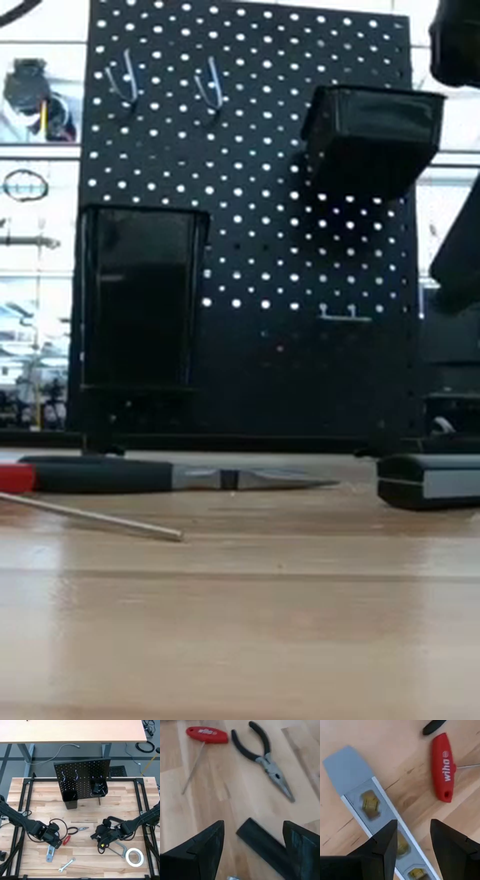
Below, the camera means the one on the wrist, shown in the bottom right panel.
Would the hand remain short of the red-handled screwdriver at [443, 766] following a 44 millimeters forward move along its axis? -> Yes.
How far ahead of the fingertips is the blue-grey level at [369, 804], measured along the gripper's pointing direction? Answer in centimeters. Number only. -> 4.0
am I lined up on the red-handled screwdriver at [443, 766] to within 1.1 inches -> No.
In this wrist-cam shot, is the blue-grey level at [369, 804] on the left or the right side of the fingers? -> left
